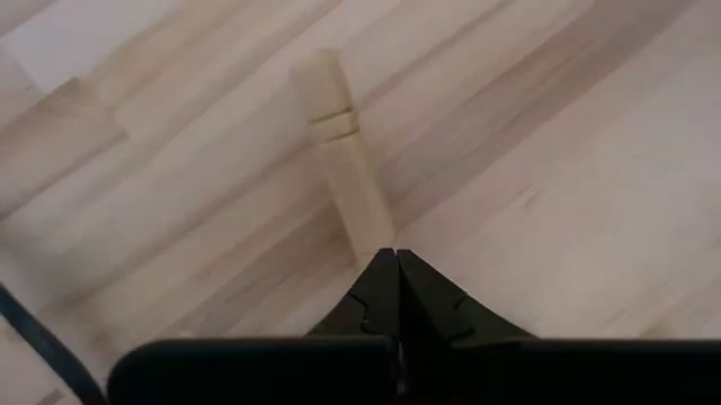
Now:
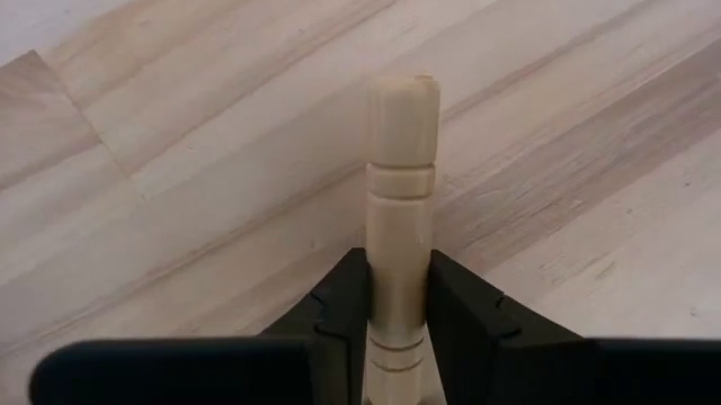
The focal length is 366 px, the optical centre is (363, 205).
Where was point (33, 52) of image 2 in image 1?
[74, 78]
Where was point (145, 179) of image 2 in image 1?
[159, 161]
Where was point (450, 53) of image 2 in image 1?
[374, 44]
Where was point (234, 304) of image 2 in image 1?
[233, 250]
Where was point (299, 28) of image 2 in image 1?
[259, 39]
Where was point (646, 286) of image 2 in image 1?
[563, 211]
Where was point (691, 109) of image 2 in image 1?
[574, 67]
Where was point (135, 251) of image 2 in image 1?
[156, 215]
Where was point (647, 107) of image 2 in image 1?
[538, 68]
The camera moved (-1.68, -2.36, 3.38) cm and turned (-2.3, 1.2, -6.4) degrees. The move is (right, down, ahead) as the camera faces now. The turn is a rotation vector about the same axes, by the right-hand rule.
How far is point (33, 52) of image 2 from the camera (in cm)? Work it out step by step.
Match in image 1: (74, 78)
Lens distortion: small
Without the rotation = (74, 78) rotated by (2.3, -1.2, 6.4) degrees = (74, 26)
Shift in x = 74 - 33 = 41 px
Pixels from centre = 74 - 363 = -289 px
Depth = (focal length * move right - pixels from centre * move ahead) / shift = (366 * (-1.68) - (-289) * 3.38) / 41 = (-614.88 - (-976.82)) / 41 = 361.94 / 41 = 8.8 cm
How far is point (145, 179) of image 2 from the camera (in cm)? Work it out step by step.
Match in image 1: (159, 161)
Lens distortion: small
Without the rotation = (159, 161) rotated by (2.3, -1.2, 6.4) degrees = (155, 122)
Shift in y = 122 - 179 = -57 px
Pixels from centre = 122 - 205 = -83 px
Depth = (focal length * move down - pixels from centre * move ahead) / shift = (366 * (-2.36) - (-83) * 3.38) / (-57) = (-863.76 - (-280.54)) / (-57) = -583.22 / (-57) = 10.2 cm
